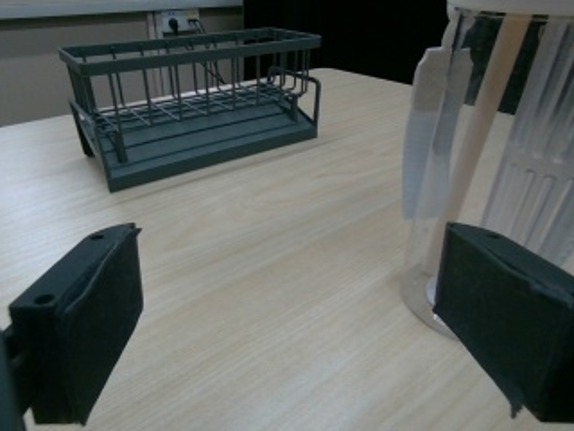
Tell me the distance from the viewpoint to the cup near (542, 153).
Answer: 0.152 m
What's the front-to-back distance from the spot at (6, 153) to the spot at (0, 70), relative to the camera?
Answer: 0.967 m
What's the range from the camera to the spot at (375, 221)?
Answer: 0.290 m
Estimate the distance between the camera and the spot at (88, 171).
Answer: 0.346 m
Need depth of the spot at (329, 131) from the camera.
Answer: 0.456 m
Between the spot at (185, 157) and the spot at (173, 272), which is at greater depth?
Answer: the spot at (185, 157)
